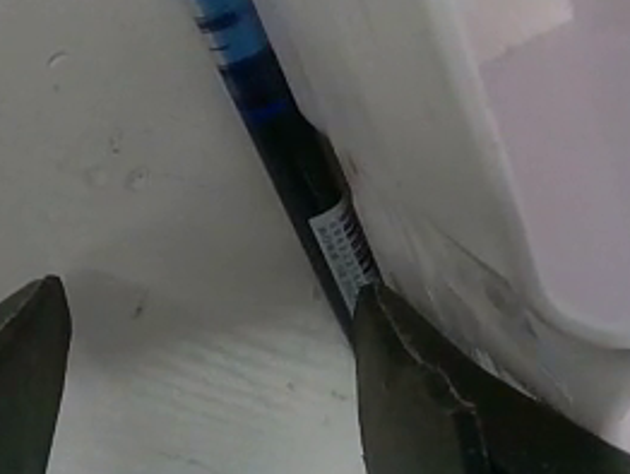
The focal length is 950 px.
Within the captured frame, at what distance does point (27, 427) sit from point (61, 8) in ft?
0.20

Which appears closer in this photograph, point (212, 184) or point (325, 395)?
point (212, 184)

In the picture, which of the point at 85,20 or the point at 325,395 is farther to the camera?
the point at 325,395

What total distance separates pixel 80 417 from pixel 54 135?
0.05 metres

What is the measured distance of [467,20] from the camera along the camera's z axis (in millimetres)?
155

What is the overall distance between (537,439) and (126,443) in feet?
0.32

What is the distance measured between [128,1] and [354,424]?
89 mm

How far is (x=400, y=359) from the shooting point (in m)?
0.11

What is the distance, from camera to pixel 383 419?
123 mm

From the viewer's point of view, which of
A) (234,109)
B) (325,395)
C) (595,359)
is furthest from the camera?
(325,395)

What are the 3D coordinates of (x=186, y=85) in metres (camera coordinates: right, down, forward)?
(-0.020, -0.024, 0.147)

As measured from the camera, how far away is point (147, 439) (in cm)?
16.9

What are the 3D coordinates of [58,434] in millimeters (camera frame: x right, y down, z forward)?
(-45, 34, 163)

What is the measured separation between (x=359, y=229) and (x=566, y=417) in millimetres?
63

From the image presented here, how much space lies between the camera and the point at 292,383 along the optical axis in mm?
173

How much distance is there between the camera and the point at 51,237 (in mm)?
150

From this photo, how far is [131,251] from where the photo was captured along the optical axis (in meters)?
0.15

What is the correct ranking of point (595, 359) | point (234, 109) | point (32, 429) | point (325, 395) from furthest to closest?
point (325, 395)
point (234, 109)
point (32, 429)
point (595, 359)

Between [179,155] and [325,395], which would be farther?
[325,395]

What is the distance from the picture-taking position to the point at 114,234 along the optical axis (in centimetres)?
15.3

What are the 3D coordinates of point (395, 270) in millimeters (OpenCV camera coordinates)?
(12, 5, 150)

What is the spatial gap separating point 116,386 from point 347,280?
0.04m

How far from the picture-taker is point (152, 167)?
0.15 metres
